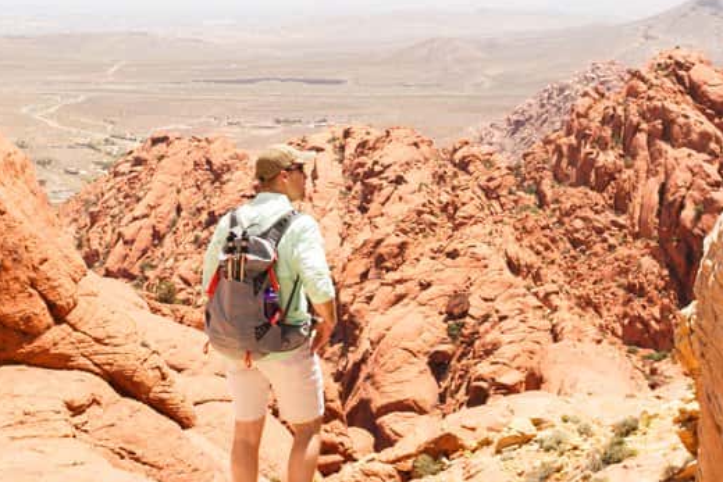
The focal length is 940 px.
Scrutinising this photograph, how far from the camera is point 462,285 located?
30.7 meters

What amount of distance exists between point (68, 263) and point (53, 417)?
11.7 feet

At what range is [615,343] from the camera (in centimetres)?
3002

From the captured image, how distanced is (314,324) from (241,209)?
84 cm

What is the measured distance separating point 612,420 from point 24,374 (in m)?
11.7

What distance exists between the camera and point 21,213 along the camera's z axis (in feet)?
56.9

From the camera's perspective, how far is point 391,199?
3693 centimetres

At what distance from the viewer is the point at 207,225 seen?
40.7 metres

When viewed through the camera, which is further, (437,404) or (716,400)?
(437,404)

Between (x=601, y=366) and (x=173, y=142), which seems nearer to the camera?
(x=601, y=366)

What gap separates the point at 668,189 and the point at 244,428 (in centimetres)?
3400

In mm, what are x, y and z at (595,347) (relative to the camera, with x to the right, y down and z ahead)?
(6651, 3068, 27714)

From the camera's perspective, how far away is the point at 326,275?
17.8 ft

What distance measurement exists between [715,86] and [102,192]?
1198 inches

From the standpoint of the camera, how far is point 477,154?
4322cm

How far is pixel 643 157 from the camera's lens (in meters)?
39.1

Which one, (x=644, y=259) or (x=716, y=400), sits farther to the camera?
(x=644, y=259)

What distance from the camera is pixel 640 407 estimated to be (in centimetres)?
2019

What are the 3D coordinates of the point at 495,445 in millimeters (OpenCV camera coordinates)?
(2700, 4168, 19514)

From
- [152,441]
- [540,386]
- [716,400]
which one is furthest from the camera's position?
[540,386]

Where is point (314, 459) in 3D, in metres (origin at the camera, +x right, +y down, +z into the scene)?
(-0.30, 1.39, 5.95)

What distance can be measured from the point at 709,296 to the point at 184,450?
41.4ft

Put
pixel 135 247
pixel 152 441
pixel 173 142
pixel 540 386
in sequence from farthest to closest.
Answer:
pixel 173 142
pixel 135 247
pixel 540 386
pixel 152 441
